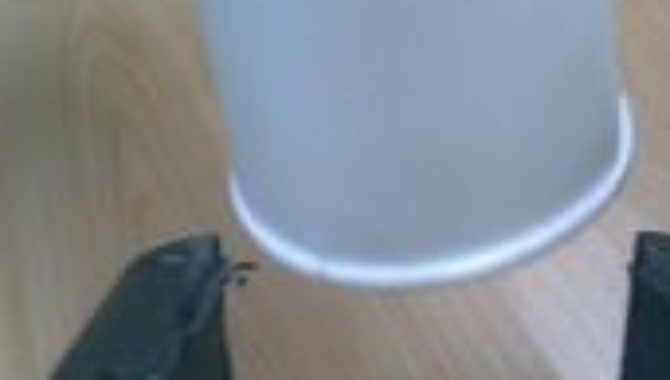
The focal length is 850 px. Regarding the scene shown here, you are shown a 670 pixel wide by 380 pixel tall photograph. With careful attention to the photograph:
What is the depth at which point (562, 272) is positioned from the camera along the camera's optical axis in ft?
0.750

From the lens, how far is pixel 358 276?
0.137 meters

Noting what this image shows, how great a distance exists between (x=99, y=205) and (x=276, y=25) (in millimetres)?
189

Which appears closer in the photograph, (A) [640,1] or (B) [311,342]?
(B) [311,342]

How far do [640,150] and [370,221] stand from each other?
14.7 centimetres

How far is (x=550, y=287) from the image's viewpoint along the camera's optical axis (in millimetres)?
227

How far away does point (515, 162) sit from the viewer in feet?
0.418

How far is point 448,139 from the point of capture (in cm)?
12.4

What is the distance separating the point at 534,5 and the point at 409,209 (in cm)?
3.4

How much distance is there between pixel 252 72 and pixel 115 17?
0.847ft

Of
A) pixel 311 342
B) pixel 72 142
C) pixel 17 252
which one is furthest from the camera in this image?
pixel 72 142

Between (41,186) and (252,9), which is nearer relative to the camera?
(252,9)

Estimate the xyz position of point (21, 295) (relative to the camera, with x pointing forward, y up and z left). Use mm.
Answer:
(275, -34, 101)

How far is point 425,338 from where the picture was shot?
0.741ft

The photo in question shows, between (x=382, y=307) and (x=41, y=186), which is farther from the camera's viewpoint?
(x=41, y=186)

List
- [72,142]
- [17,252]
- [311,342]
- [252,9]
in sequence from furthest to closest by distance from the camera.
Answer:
[72,142]
[17,252]
[311,342]
[252,9]

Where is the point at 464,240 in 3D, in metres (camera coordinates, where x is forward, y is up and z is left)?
(0.131, -0.008, -0.020)

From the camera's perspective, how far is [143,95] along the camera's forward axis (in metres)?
0.327

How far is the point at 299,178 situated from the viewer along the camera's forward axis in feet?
0.439

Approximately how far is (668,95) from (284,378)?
0.475 feet

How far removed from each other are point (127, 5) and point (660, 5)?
216mm

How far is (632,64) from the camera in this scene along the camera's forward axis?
274 millimetres

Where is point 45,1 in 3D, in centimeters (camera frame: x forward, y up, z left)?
(39.1, 8.4, 12.9)
